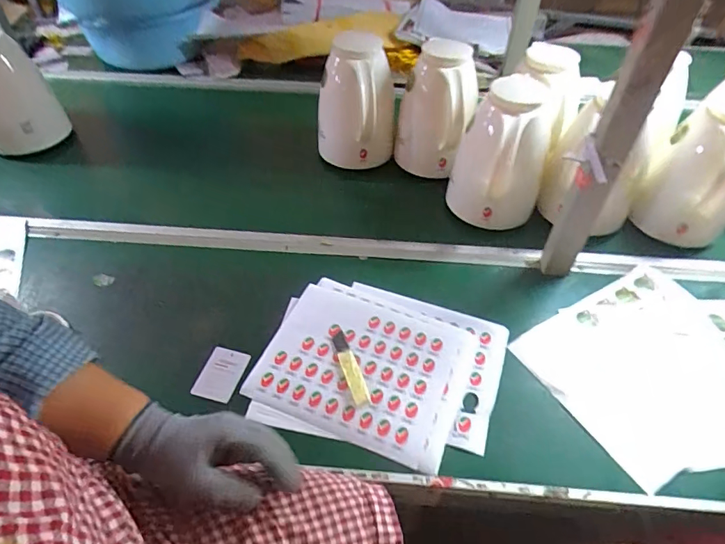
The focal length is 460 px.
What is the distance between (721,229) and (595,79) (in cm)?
35.4

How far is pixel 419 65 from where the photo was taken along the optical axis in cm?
70.3

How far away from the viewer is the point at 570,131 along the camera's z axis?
2.363 feet

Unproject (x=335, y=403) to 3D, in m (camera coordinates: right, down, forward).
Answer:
(-0.032, 0.153, 0.539)

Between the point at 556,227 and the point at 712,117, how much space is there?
0.256 m

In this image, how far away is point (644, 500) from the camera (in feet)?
1.588

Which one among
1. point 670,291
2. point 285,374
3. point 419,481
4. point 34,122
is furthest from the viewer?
point 34,122

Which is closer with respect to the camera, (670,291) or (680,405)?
(680,405)

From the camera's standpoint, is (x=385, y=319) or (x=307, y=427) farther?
(x=385, y=319)

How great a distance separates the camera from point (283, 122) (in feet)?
2.662

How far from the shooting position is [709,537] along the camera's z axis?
49.4 centimetres

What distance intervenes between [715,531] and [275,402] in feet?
1.629

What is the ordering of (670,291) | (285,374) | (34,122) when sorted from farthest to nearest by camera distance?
(34,122)
(670,291)
(285,374)

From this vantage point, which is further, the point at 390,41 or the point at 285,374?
the point at 390,41

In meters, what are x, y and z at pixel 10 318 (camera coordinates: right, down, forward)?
(-0.287, 0.038, 0.376)

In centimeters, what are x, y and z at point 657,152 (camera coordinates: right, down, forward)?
(46.2, -18.7, 72.1)

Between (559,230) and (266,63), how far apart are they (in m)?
0.611

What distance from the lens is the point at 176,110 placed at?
1.027 metres

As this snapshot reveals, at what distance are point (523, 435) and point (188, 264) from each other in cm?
49.5

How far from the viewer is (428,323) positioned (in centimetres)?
61.4

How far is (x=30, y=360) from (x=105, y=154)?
1.025 meters

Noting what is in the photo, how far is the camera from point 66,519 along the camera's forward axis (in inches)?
9.13

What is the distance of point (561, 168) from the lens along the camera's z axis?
66.0 cm
